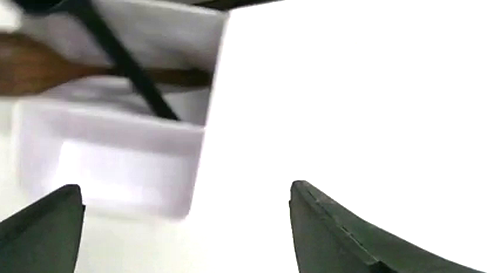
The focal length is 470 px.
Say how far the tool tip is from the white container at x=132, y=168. 0.163 meters, roughly.
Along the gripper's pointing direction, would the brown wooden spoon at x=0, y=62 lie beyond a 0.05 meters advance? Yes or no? Yes.
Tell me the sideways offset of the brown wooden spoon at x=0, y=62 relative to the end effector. It's 0.083 meters left.
